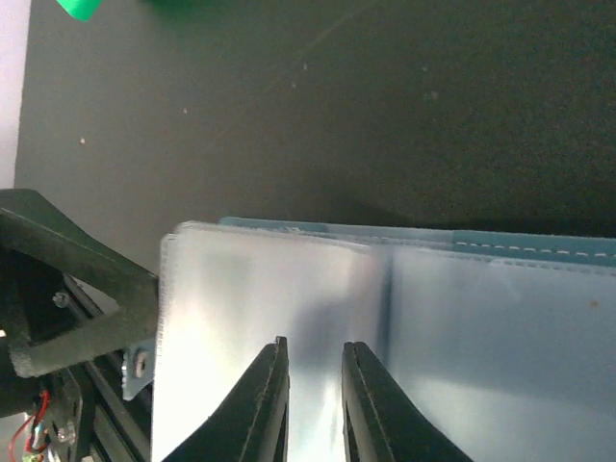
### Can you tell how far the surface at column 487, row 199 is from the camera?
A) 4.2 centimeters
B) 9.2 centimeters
B) 9.2 centimeters

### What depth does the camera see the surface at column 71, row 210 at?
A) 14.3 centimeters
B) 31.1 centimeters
B) 31.1 centimeters

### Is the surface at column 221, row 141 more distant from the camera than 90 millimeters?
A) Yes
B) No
A) Yes

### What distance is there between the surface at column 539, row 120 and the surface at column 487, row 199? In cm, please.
2.1 centimeters

